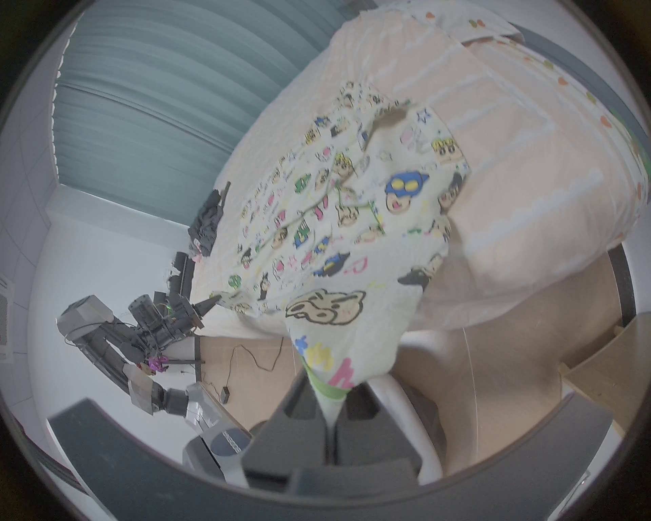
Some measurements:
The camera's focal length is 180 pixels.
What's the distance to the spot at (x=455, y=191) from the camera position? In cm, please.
16.0

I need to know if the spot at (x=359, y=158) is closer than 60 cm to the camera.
Yes.

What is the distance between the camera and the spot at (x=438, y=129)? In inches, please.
7.0

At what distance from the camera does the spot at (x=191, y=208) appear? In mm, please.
1992

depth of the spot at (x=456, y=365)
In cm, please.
40.3

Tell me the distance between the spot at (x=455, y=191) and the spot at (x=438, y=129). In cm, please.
10.5

